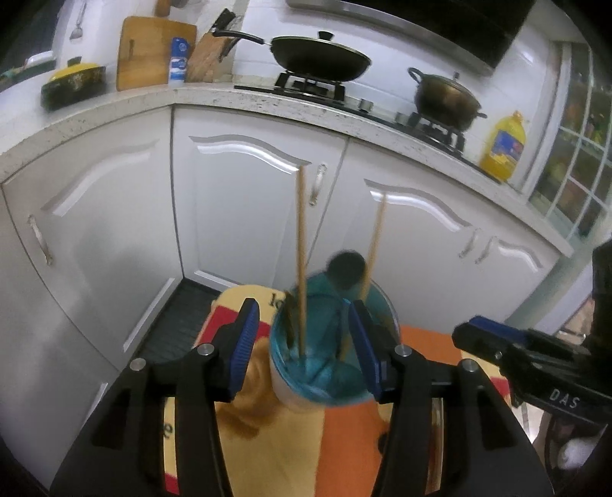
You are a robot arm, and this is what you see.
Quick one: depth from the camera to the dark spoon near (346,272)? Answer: Roughly 21.5 cm.
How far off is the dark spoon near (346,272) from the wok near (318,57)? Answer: Looks like 61.4 cm.
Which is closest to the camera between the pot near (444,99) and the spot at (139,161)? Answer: The spot at (139,161) is nearer.
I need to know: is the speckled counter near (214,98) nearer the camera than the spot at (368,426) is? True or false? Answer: false
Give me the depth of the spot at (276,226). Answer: About 63.7 cm from the camera.
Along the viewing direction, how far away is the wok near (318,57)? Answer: 48.8 cm or so.
